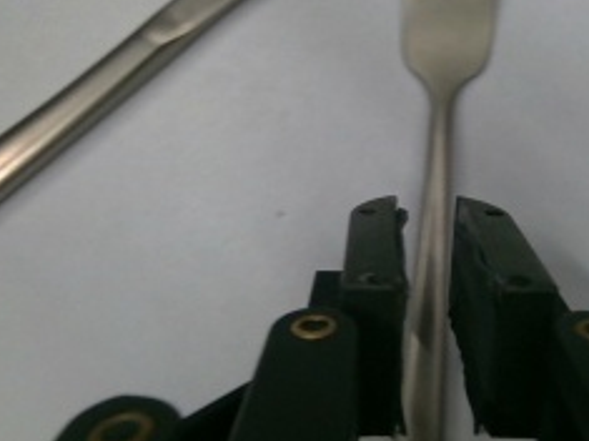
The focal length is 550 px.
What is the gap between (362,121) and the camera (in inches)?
5.33

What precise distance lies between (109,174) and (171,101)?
24mm

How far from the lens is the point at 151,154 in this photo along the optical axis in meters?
0.14

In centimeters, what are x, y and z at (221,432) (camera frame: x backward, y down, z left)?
(-6.7, 2.5, 0.8)

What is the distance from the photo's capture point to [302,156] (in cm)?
13.6

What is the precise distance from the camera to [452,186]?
13.0cm

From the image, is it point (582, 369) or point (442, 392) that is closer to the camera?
point (582, 369)

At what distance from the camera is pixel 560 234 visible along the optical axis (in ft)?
0.41

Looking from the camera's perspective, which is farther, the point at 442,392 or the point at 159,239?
the point at 159,239

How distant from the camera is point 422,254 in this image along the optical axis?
11.2 cm

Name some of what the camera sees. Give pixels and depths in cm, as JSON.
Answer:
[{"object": "knife", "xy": [76, 98], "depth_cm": 14.6}, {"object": "fork", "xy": [449, 18], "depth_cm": 13.5}]

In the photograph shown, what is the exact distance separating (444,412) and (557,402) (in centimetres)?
4.2

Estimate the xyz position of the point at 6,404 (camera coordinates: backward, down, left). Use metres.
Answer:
(-0.137, 0.043, 0.066)

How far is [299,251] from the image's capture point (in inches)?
5.22

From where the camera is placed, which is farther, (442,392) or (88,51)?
(88,51)

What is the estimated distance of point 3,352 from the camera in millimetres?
140

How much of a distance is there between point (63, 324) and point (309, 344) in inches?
3.56

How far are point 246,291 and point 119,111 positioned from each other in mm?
58
